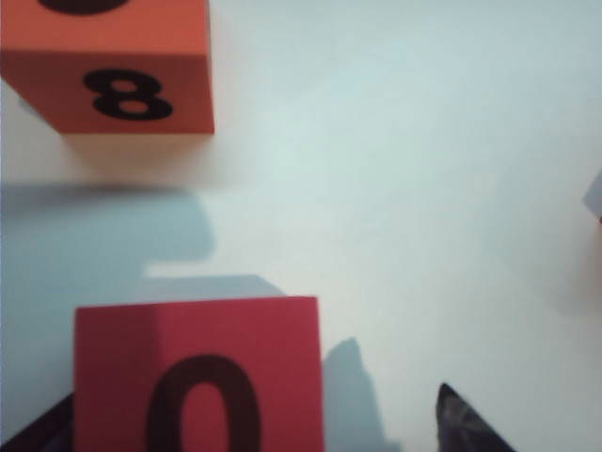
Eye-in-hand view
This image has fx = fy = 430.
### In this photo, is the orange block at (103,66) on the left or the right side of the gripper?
left

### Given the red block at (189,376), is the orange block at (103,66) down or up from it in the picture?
up

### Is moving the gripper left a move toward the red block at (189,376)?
yes

